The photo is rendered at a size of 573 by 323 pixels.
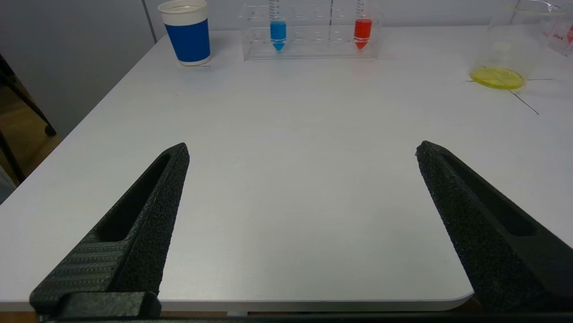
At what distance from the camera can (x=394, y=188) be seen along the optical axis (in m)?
0.287

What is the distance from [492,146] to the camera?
329 mm

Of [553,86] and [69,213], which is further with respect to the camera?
[553,86]

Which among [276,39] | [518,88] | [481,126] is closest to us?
[481,126]

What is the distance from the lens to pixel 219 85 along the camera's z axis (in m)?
0.461

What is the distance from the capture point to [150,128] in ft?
1.248

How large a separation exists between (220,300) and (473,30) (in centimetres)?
72.0

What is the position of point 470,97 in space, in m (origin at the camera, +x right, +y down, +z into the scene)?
(0.268, -0.088, 0.410)

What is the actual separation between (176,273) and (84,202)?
0.137 meters

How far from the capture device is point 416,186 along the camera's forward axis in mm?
288

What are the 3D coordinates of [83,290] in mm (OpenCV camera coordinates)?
(-43, 28, 61)

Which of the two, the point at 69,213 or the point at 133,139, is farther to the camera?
the point at 133,139

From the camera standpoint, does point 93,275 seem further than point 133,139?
No

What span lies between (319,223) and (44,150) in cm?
181.6

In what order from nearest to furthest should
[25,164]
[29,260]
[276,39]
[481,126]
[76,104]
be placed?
[29,260] → [481,126] → [276,39] → [76,104] → [25,164]

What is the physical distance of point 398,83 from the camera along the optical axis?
0.447m

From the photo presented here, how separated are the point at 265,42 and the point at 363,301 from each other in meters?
0.479

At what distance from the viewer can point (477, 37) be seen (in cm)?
58.5

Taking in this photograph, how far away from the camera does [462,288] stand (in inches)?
8.37

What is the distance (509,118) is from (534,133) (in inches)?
1.39

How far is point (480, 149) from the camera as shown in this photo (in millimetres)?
326

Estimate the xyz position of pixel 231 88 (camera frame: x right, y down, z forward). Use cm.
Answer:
(-8.2, -11.1, 45.2)

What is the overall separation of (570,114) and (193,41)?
552 mm
